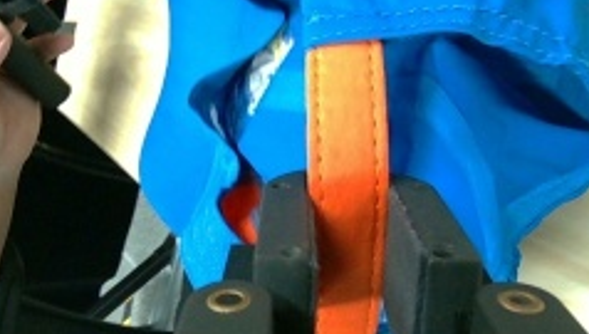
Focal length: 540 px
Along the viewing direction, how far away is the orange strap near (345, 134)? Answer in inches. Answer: roughly 4.0 inches
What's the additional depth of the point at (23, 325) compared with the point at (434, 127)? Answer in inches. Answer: roughly 12.8 inches
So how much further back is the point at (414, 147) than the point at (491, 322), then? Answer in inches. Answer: roughly 2.1 inches
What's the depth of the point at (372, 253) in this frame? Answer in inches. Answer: roughly 4.2 inches
